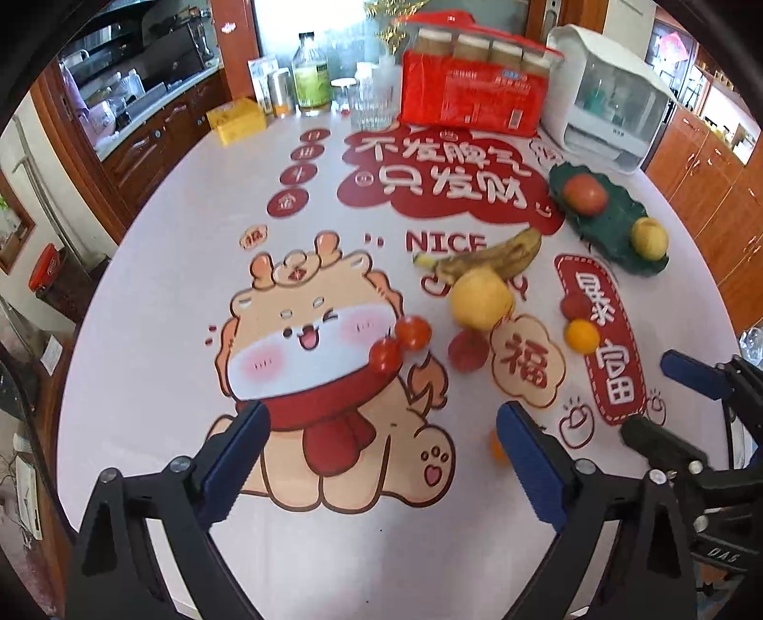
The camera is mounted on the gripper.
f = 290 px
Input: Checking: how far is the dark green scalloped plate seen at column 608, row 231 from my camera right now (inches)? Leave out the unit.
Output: 12.5
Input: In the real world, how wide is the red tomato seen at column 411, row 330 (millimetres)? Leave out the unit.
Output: 27
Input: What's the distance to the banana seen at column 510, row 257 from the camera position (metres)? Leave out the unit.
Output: 0.256
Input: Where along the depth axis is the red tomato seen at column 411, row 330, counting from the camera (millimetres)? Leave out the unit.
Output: 232
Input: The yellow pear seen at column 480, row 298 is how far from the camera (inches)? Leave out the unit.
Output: 8.5
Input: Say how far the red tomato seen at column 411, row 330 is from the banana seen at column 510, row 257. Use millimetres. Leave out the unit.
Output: 123
